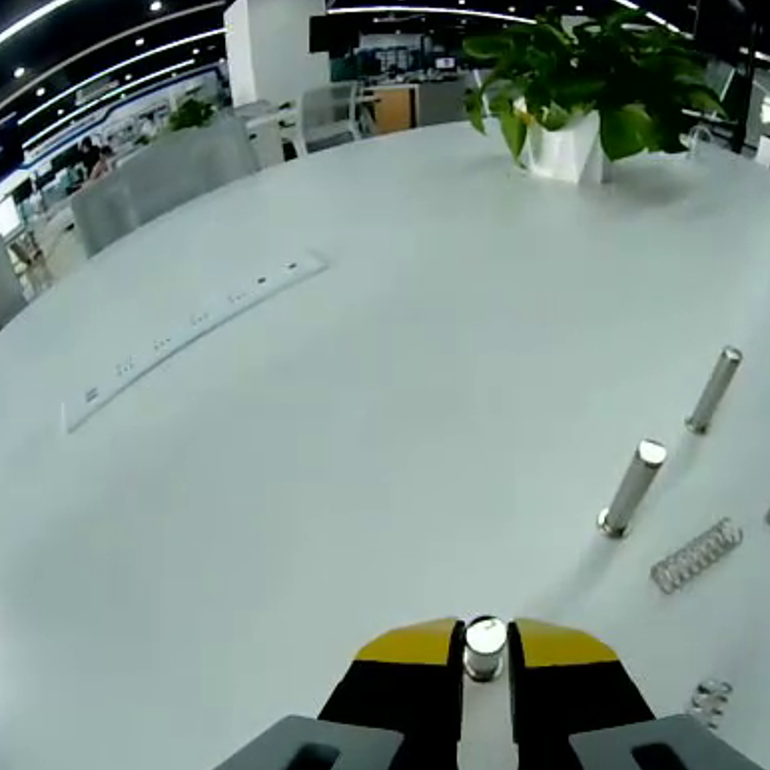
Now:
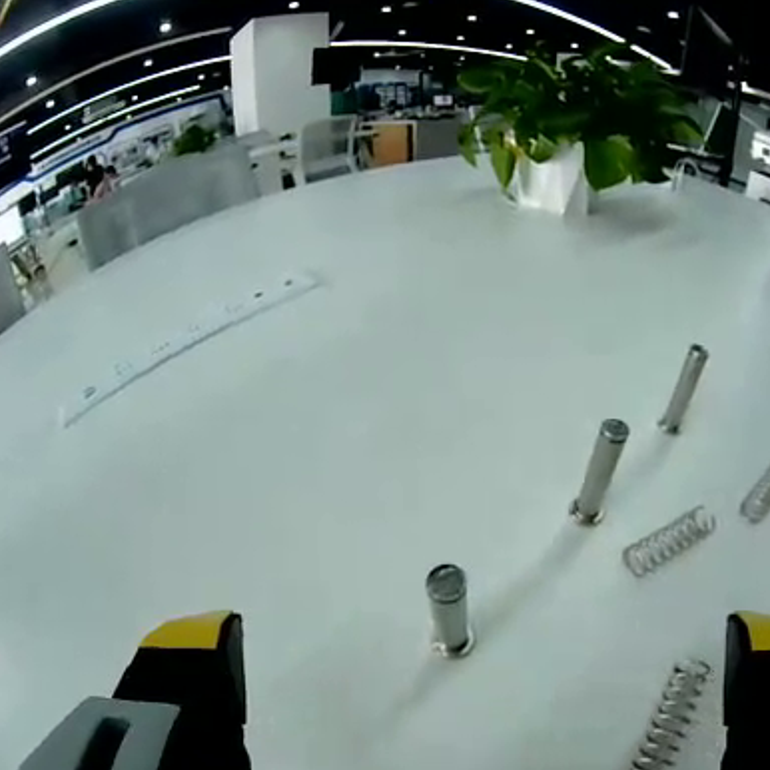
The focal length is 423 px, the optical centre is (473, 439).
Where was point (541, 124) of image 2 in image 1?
[554, 92]
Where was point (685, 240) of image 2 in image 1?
[703, 212]
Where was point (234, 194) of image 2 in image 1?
[233, 169]
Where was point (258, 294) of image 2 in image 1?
[261, 279]
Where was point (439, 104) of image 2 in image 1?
[441, 67]
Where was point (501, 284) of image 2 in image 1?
[518, 263]
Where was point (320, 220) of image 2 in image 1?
[323, 195]
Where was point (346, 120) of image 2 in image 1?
[346, 87]
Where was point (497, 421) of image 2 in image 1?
[521, 423]
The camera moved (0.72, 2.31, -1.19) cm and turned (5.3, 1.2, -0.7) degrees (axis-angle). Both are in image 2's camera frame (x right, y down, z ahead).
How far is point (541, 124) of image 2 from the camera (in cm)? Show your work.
Same point in image 1: (554, 92)
Lens distortion: too large to triangulate
Estimated depth ≈ 45.2 cm
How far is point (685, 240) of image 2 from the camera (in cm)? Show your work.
Same point in image 1: (703, 212)
Lens distortion: too large to triangulate
Estimated depth ≈ 55.3 cm
